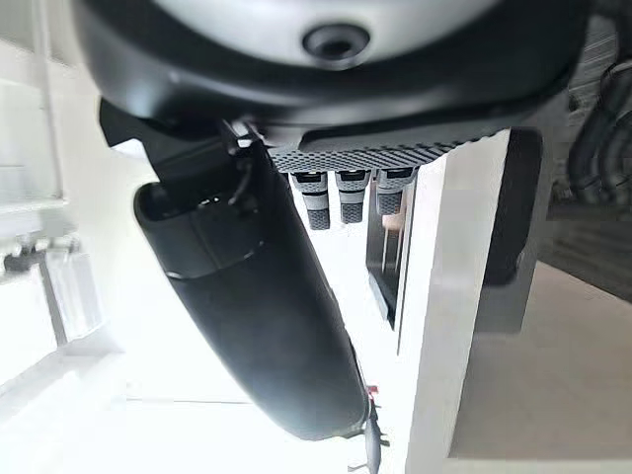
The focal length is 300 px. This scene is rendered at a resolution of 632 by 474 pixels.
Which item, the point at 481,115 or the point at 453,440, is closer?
the point at 481,115

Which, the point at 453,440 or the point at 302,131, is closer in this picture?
the point at 302,131

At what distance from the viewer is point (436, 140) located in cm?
7.1

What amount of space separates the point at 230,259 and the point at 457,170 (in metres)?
0.323

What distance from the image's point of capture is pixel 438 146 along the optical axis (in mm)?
76

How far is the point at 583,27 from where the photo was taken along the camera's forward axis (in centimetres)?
5.3

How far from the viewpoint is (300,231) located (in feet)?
0.225

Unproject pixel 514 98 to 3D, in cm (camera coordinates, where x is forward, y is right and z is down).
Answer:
(6.0, 4.0, -3.0)

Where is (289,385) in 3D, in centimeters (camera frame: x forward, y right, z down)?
(7.7, -0.7, 3.6)

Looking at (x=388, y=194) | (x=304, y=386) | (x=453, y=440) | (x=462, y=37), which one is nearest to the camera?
(x=462, y=37)

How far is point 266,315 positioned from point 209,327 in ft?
0.041

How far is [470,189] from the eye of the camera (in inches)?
13.10

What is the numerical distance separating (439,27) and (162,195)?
0.059 meters

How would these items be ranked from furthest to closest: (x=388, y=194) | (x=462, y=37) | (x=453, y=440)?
(x=453, y=440), (x=388, y=194), (x=462, y=37)

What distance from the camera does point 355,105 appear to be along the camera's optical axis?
5.9 centimetres

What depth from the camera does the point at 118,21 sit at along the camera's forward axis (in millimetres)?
45

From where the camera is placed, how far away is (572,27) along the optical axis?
0.053 metres

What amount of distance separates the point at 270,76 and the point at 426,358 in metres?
0.388

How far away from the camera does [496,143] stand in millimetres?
334

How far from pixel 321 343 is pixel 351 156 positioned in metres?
0.052

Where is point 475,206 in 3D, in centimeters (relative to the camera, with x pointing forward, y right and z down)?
(33.7, 18.1, -4.6)

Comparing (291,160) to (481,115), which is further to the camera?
(291,160)
